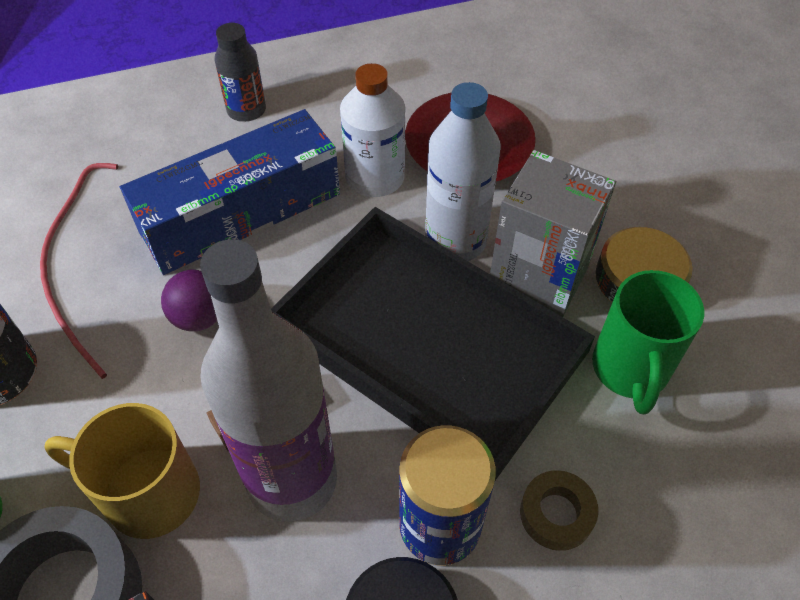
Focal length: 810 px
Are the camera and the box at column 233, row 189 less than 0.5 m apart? No.
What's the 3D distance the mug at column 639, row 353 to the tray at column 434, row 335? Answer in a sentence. It's about 0.187 m.
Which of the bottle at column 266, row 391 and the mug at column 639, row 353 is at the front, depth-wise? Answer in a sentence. That's the bottle.
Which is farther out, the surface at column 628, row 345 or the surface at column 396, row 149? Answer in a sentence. The surface at column 396, row 149 is the more distant one.
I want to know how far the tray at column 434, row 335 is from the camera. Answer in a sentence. It's roughly 0.748 m from the lens.
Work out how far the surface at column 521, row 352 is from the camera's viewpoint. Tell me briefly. Maybe 0.738 m.
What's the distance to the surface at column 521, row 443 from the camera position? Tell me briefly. About 0.686 m.
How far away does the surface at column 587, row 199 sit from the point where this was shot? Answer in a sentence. It's 0.677 m away.
